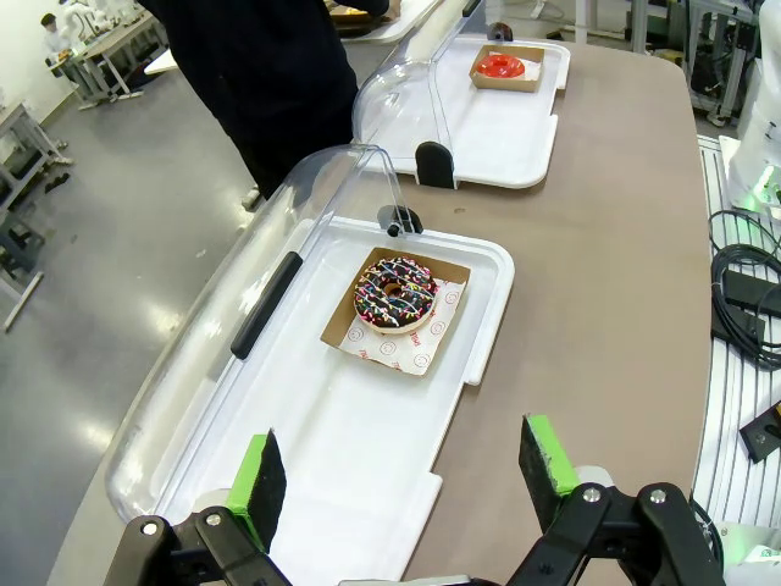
The physical width of the sprinkled donut comes out to 9.0 centimeters.
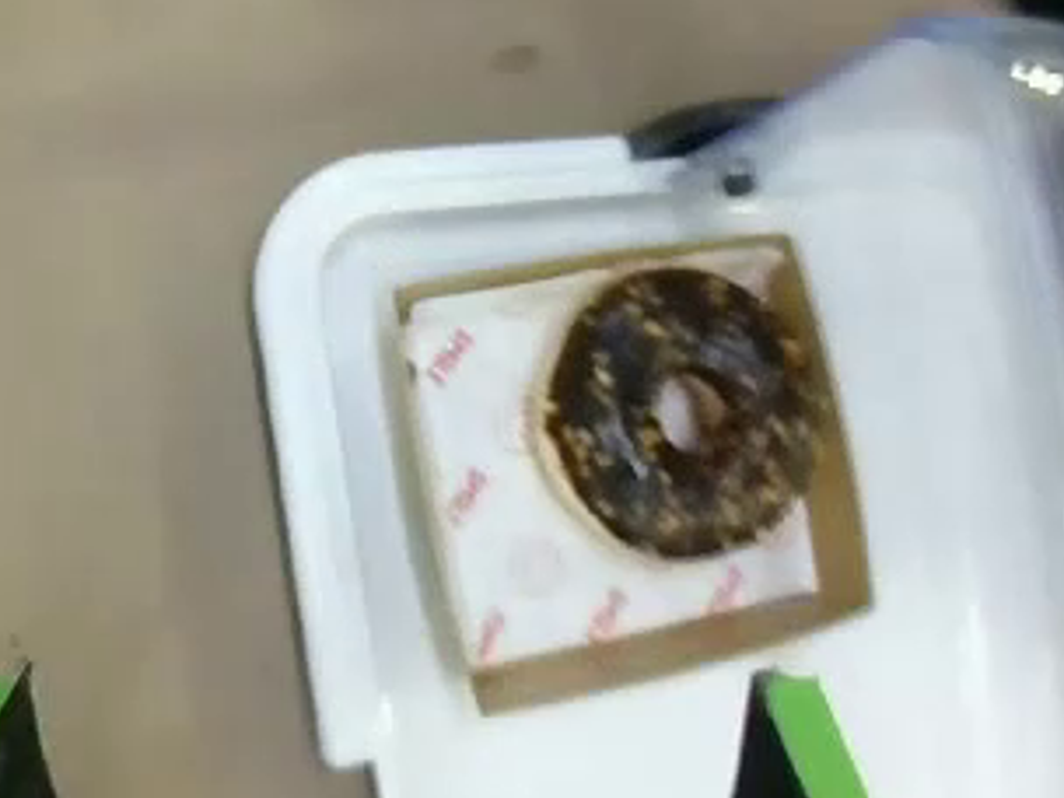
The physical width of the donut located at 663,334 comes out to 9.2 centimeters.
